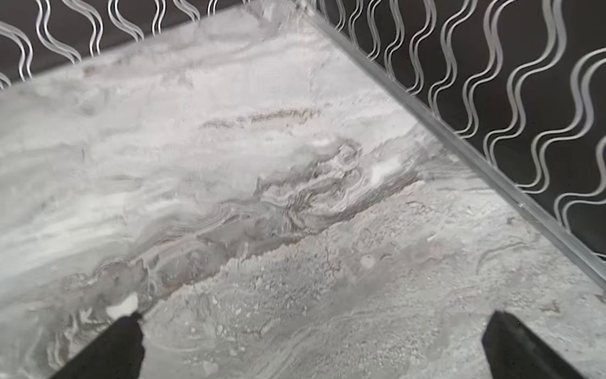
Question: If I'm looking through this camera, how far away is the surface at (x=362, y=377)?
Answer: Approx. 24.2 cm

Question: Find the distance between the surface at (x=76, y=202) and the camera.
Answer: Approx. 32.2 cm

Question: Measure how far the surface at (x=362, y=377) and the surface at (x=76, y=202) are from each other.
Answer: Approx. 26.6 cm

Question: Looking at this photo, what's the depth of the surface at (x=17, y=160)?
Answer: Approx. 35.1 cm

Question: Order the surface at (x=482, y=330) and the surface at (x=134, y=166) by distance to the camera: which is closest?
Answer: The surface at (x=482, y=330)

